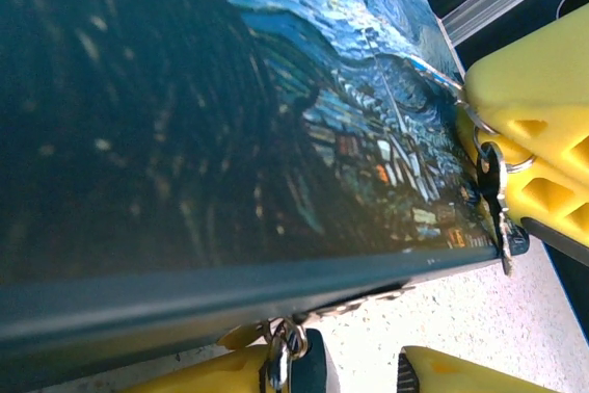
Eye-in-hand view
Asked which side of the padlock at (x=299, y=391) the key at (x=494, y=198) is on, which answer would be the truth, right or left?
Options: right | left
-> right
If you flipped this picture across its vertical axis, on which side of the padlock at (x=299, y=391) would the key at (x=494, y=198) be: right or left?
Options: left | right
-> left
